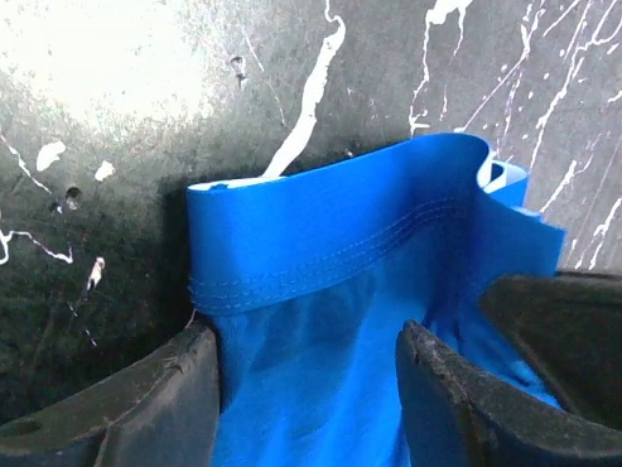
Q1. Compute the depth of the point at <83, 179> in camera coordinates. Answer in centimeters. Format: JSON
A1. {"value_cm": 12.1}

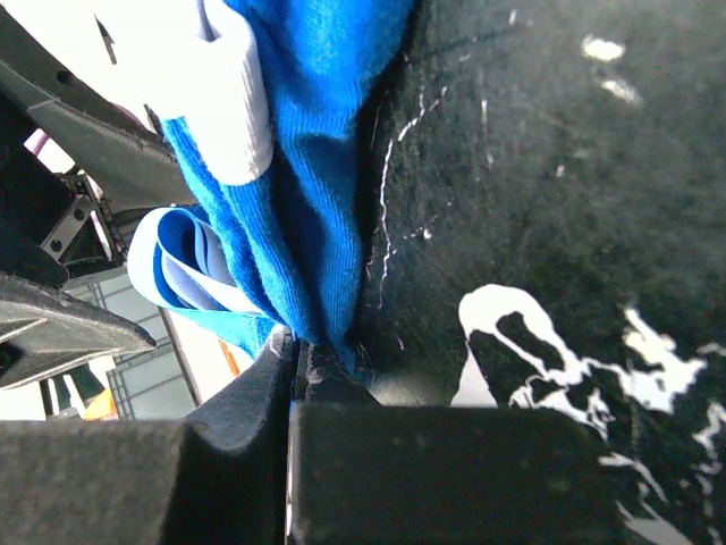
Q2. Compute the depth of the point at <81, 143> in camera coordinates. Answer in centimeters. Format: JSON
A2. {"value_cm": 19.7}

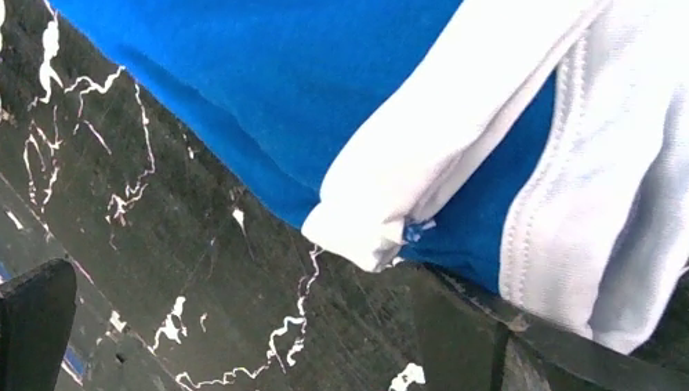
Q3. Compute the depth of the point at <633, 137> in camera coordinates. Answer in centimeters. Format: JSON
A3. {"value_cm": 10.9}

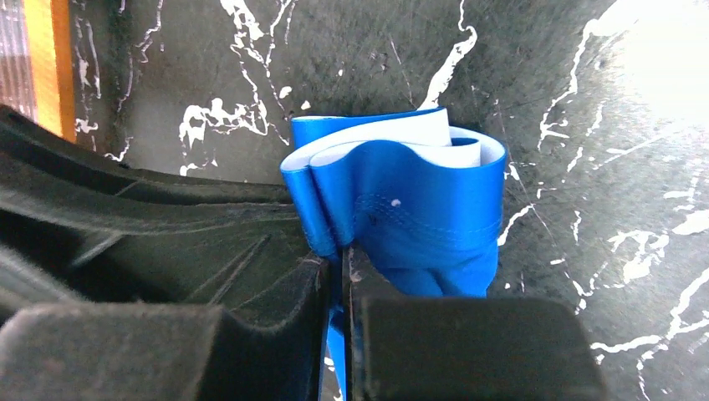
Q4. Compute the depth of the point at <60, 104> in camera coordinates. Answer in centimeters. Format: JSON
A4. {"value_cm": 20.3}

